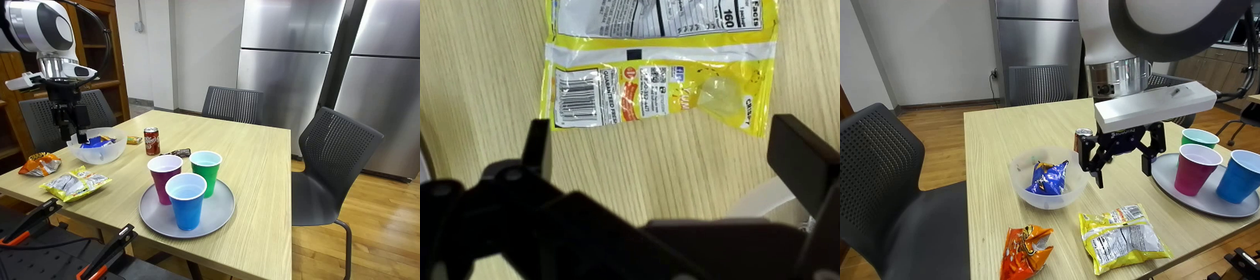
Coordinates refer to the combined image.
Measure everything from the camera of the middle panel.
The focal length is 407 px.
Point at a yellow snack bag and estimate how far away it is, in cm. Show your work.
Pixel: (658, 46)
Edges: (549, 31), (776, 35)
Span in the image = sqrt((776 - 549)^2 + (35 - 31)^2) = 227 px
True span: about 14.7 cm
Depth = focal length * true span / span in the image = 407 * 14.7 / 227 = 26.4 cm
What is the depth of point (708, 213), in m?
0.313
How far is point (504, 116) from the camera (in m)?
0.328
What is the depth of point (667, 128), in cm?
30.7
